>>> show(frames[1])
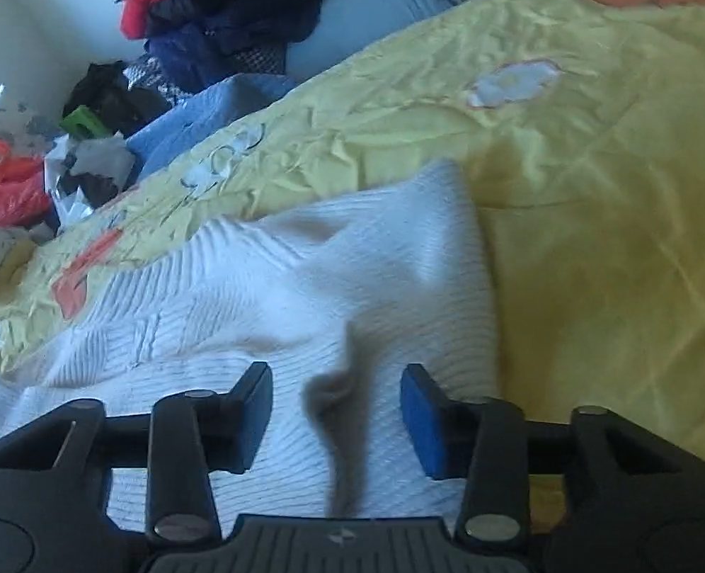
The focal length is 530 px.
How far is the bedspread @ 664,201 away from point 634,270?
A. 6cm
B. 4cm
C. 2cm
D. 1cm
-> B
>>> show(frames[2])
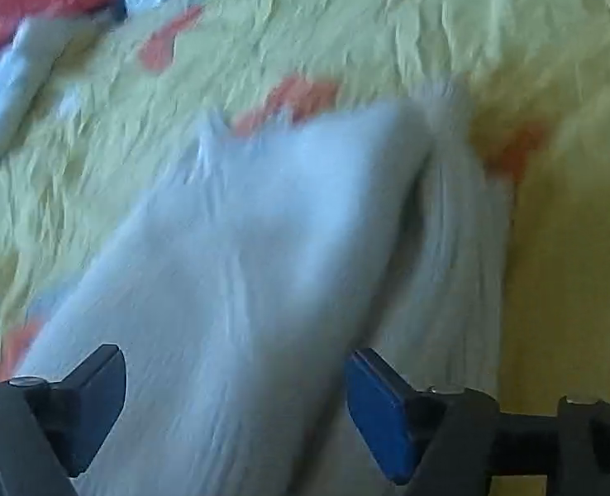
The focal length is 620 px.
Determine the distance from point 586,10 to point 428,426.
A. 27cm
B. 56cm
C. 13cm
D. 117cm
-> A
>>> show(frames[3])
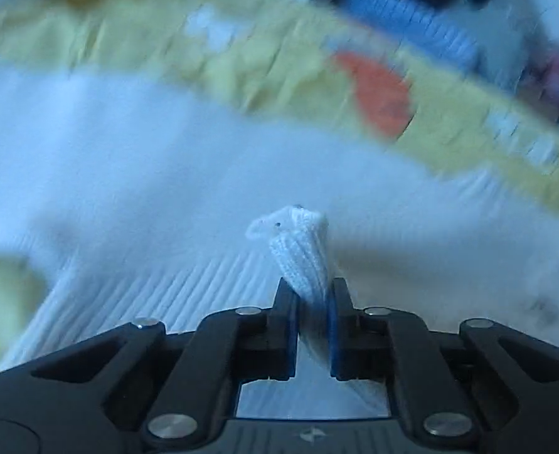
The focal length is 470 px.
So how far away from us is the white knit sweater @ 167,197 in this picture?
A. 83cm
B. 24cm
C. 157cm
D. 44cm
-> B
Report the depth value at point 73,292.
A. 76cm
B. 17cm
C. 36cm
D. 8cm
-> B
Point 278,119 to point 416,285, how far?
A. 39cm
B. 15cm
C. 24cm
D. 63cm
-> B
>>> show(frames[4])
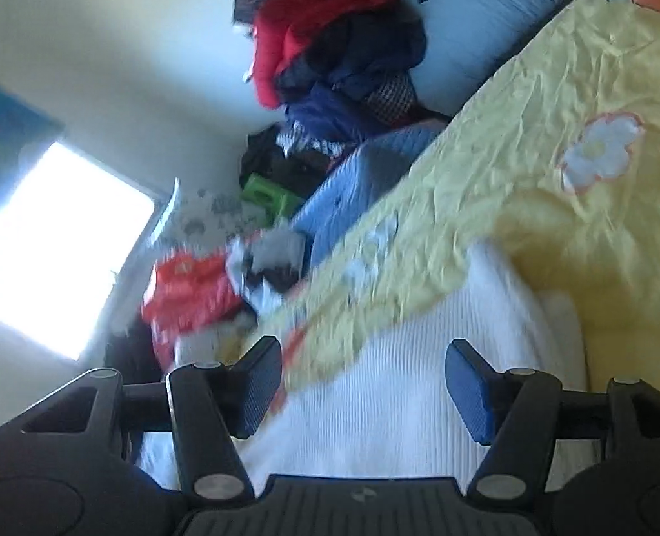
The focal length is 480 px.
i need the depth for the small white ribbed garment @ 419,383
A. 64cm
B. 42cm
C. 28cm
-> C
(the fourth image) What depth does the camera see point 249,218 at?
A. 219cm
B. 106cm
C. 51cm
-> A
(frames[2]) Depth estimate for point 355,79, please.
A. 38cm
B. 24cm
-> A
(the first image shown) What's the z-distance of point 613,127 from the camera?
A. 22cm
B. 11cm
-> A
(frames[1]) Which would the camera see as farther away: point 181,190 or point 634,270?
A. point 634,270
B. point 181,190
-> B
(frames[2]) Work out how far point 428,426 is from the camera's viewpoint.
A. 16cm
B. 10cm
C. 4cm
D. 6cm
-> B
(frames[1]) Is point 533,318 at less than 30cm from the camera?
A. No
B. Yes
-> B
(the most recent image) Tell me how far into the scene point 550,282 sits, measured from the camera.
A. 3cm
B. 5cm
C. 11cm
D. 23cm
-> D
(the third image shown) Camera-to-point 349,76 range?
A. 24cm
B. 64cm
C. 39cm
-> C
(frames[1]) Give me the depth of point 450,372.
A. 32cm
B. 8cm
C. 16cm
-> C
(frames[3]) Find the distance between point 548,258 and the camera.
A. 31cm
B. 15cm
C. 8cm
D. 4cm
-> A
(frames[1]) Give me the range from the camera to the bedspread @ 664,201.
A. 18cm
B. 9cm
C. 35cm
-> A
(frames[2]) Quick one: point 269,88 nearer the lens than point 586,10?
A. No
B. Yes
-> A
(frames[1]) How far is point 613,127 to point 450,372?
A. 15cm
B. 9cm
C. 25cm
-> A
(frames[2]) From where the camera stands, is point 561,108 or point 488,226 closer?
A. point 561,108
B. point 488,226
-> B
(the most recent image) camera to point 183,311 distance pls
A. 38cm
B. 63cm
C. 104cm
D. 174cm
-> C
